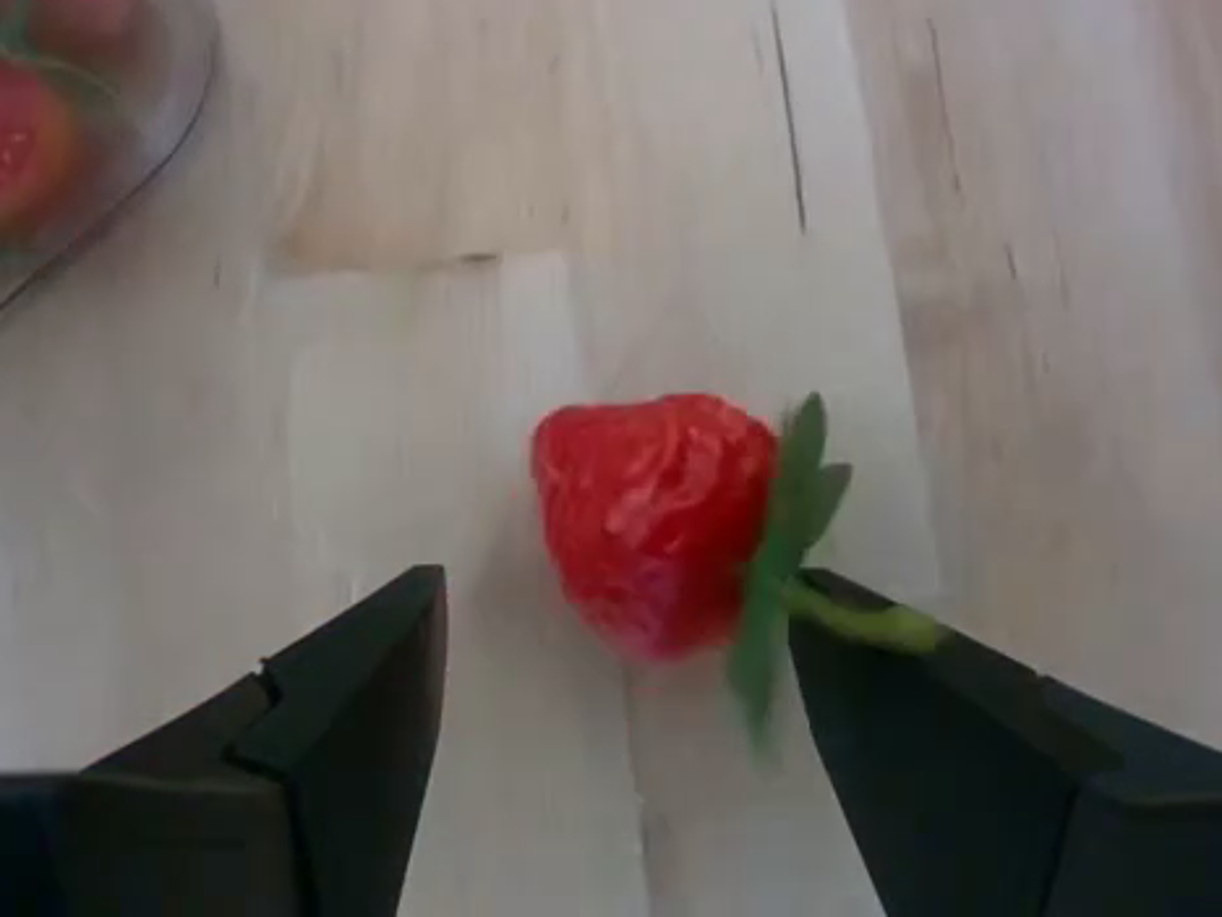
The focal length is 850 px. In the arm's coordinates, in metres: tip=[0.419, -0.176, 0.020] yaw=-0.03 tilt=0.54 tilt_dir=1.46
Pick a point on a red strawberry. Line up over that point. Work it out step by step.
Red strawberry: at (656, 521)
Where the gripper would land: (623, 602)
Gap right in the image ≈ 0.002 m
Gap up in the image ≈ 0.009 m
Image right, in the arm's axes = (cos(yaw), sin(yaw)) = (cos(-0.03), sin(-0.03)) = (1.000, -0.030)
Image up, in the arm's axes = (-sin(yaw), cos(yaw)) = (0.030, 1.000)
Move = gap right · image right + gap up · image up = 0.002 · (1.000, -0.030) + 0.009 · (0.030, 1.000) = (0.002, 0.009) m
Goal = tip + move = (0.419, -0.176) + (0.002, 0.009) = (0.421, -0.167) m
Distance to move = √(0.002² + 0.009²) = 0.009 m
Already lined up (within 0.02 m)? 0.009 < 0.02, so yes
